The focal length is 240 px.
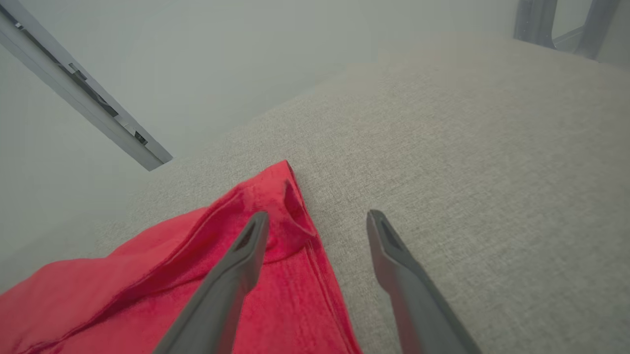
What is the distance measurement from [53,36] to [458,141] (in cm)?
65.7

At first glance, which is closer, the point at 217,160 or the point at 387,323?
the point at 387,323

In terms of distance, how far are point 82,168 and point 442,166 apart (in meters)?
0.739

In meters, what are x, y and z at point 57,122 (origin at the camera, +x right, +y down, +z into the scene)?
(-0.529, -0.152, 0.475)

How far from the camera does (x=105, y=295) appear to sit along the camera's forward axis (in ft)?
0.457

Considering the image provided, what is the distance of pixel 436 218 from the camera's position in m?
0.123

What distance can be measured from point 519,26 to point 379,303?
2.633 feet

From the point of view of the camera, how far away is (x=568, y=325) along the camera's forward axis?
8.0 cm

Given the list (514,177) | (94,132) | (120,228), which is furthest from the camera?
(94,132)

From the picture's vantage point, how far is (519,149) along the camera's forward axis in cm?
13.3

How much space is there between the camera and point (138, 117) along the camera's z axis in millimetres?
523

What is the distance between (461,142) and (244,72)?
491 millimetres

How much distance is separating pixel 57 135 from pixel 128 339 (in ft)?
2.004

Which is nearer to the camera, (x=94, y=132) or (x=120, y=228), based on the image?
(x=120, y=228)

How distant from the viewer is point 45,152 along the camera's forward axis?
0.502 m

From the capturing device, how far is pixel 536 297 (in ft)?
0.292

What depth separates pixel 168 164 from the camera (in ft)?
0.986

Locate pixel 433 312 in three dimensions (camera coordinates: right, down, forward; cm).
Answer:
(3.0, 3.0, 6.1)

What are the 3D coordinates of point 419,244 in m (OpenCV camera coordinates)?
(0.051, 0.024, 0.118)

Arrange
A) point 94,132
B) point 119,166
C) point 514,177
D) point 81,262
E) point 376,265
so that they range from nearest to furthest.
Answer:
point 376,265 → point 514,177 → point 81,262 → point 94,132 → point 119,166

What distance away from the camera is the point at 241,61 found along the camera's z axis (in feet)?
1.633

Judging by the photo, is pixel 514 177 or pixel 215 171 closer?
pixel 514 177

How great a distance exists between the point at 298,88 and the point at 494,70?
0.435 metres
